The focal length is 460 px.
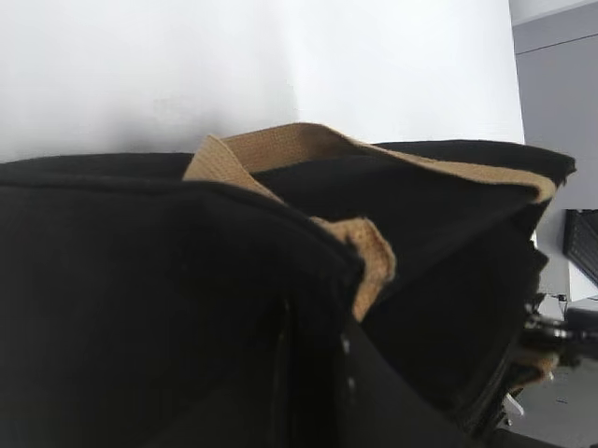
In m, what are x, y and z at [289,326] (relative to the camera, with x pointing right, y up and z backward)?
(-0.002, -0.025, -0.097)

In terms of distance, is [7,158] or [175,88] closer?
[7,158]

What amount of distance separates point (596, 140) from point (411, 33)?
661mm

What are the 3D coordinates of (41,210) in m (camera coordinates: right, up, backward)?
(-0.085, -0.001, -0.153)

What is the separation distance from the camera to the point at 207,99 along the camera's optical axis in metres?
0.334

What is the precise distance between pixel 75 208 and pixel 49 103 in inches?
5.94

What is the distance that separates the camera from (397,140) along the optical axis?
1.604 feet

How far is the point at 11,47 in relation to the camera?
0.254 metres

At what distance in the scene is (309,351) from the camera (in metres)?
0.094

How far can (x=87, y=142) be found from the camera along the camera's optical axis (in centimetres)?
27.6

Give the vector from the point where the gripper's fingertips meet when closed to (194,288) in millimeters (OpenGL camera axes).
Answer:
(-30, 10, -2)

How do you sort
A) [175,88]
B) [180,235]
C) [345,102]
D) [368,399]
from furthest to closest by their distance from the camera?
[345,102] → [175,88] → [180,235] → [368,399]

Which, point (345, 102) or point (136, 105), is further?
point (345, 102)

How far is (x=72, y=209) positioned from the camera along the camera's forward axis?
0.478 ft

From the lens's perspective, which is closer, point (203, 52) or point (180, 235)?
point (180, 235)

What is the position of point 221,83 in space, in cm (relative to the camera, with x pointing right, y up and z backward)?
(-5.8, 9.4, -34.4)

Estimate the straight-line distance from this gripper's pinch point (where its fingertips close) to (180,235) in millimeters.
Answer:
42

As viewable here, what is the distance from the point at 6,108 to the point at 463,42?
0.532 m

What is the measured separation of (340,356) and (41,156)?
0.236 metres

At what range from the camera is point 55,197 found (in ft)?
0.496

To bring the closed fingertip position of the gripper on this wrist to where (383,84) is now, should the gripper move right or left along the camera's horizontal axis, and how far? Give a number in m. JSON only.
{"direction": "right", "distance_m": 0.085}

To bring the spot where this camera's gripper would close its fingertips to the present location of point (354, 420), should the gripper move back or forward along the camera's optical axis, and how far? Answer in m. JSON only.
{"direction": "back", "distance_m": 0.052}

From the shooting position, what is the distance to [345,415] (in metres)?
0.070

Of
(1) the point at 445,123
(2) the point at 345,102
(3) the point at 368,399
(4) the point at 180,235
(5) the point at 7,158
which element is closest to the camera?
(3) the point at 368,399

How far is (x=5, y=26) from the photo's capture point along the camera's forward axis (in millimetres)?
252

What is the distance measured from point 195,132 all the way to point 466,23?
17.55 inches

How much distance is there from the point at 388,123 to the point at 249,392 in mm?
434
